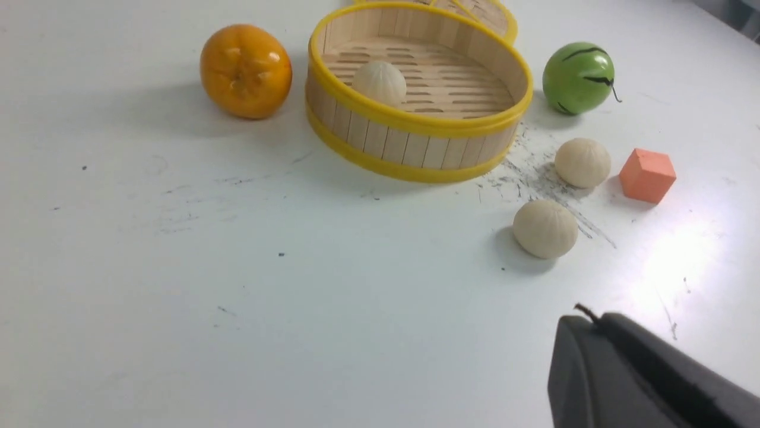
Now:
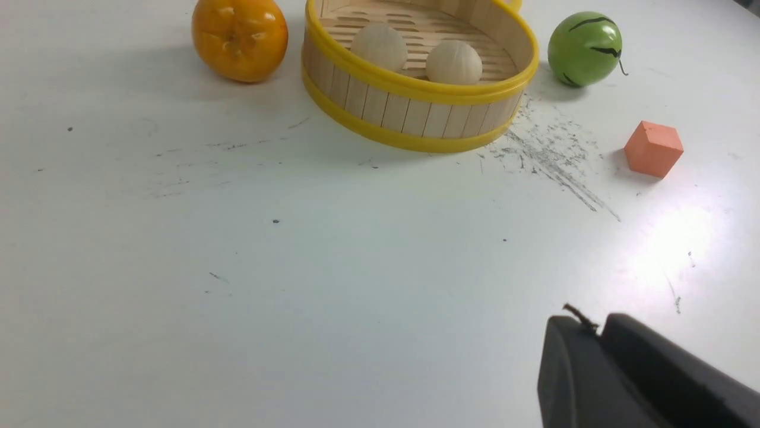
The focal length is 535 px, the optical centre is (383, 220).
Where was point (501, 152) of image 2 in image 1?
[499, 181]
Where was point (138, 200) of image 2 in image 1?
[149, 236]
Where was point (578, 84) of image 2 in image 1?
[573, 112]
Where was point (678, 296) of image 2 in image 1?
[674, 322]
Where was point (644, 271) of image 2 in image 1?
[640, 297]
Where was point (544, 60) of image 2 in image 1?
[539, 89]
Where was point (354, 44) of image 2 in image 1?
[355, 79]
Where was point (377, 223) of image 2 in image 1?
[380, 254]
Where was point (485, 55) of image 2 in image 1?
[482, 87]
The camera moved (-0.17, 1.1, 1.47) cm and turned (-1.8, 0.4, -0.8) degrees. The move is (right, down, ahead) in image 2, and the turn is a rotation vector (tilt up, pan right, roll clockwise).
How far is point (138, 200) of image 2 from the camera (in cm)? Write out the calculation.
In image 1: (149, 236)
Lens distortion: small
Corrected for the turn = (149, 236) rotated by (1.8, -0.4, 0.8) degrees = (145, 216)
Shift in y = 216 - 200 = 16 px
Pixels from centre = 216 - 220 = -4 px
Depth = (focal length * move down - pixels from centre * move ahead) / shift = (535 * 1.1 - (-4) * 1.47) / 16 = (588.5 - (-5.88)) / 16 = 594.38 / 16 = 37.1 cm
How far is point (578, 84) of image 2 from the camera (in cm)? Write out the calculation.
In image 1: (573, 112)
Lens distortion: small
Corrected for the turn = (573, 112) rotated by (1.8, -0.4, 0.8) degrees = (572, 97)
Shift in y = 97 - 84 = 13 px
Pixels from centre = 97 - 220 = -123 px
Depth = (focal length * move down - pixels from centre * move ahead) / shift = (535 * 1.1 - (-123) * 1.47) / 13 = (588.5 - (-180.81)) / 13 = 769.31 / 13 = 59.2 cm
